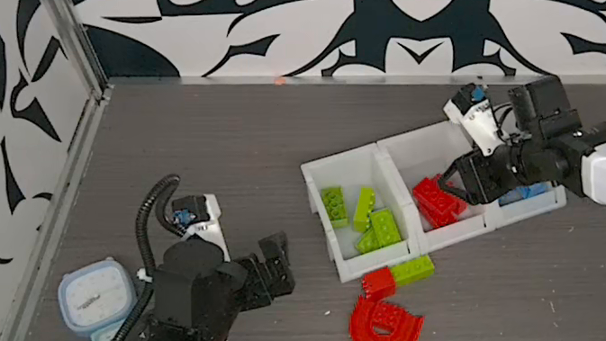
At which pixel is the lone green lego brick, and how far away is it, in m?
(333, 196), 1.044 m
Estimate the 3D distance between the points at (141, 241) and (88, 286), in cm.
40.1
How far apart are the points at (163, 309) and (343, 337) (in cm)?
35.5
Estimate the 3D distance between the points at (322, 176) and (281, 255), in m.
0.253
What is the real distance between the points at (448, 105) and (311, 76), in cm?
45.9
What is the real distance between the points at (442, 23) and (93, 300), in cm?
70.3
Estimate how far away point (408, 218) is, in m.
0.973
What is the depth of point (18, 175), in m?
1.031
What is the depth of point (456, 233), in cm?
99.3
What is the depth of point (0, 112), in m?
0.996
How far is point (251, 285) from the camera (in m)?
0.760
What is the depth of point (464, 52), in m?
1.248
